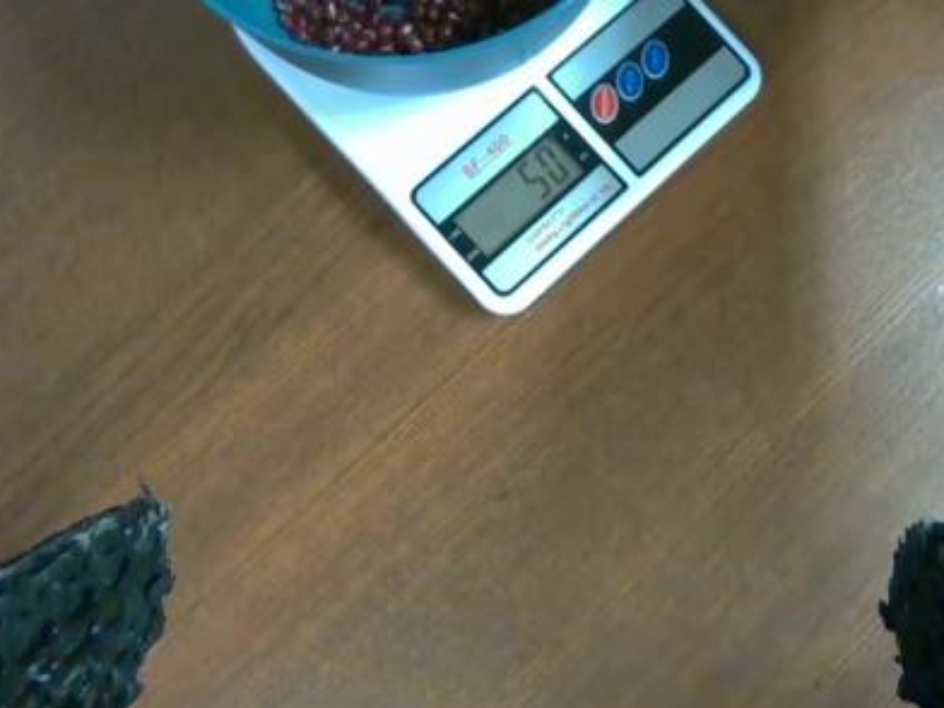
Along the approach vector, what's the offset from the TCP to the blue round button at (656, 54)?
=> 0.260 metres
How far away is the scale at (511, 162) from the hand's fingertips?
=> 0.231 metres
Would you need to slide right to line up with the blue round button at (656, 54)?
=> yes
